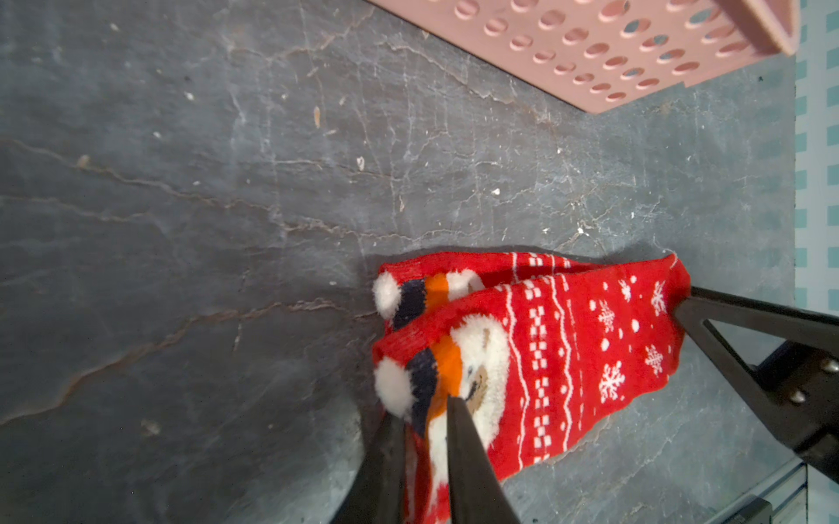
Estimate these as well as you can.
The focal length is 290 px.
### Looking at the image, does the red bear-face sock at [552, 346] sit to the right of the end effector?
Yes.

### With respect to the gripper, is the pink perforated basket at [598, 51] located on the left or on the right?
Right.

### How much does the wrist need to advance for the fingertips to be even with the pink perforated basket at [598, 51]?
~9.3 cm.

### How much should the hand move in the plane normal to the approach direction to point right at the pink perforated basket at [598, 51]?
Right by 7.8 cm and up by 10.5 cm.

